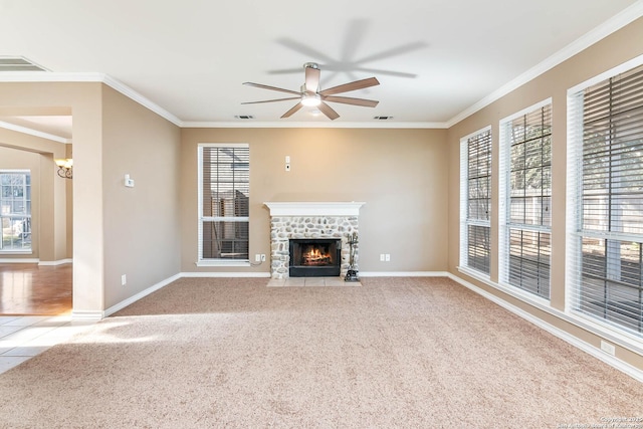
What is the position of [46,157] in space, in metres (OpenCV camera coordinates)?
(-6.00, -1.25, 6.89)

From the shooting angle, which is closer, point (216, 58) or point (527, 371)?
point (527, 371)

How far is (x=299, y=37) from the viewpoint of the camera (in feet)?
9.22

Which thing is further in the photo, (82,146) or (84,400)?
(82,146)

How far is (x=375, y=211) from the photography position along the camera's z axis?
5.77 metres

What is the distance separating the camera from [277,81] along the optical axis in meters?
3.81

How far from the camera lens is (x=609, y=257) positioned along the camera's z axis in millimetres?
2680

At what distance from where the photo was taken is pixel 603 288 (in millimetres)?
2723

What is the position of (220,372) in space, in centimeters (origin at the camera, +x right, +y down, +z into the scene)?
(-79, 124, 247)

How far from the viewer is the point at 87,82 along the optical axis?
3609 mm

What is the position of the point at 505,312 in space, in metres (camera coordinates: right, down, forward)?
(2.23, 1.19, 3.82)

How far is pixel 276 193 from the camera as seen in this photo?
226 inches

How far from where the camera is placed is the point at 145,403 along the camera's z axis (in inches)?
82.2

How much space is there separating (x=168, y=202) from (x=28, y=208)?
4845mm

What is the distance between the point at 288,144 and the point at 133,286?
3319 mm

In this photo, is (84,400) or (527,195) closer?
(84,400)

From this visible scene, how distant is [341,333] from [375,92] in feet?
9.98

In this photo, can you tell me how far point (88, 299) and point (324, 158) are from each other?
157 inches

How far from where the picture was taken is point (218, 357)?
107 inches

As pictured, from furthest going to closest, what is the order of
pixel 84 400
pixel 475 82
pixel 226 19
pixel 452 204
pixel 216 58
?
1. pixel 452 204
2. pixel 475 82
3. pixel 216 58
4. pixel 226 19
5. pixel 84 400

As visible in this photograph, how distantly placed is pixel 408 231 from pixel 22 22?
5.49 m

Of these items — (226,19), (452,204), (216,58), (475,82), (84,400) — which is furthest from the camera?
(452,204)

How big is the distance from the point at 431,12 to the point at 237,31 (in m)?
1.60
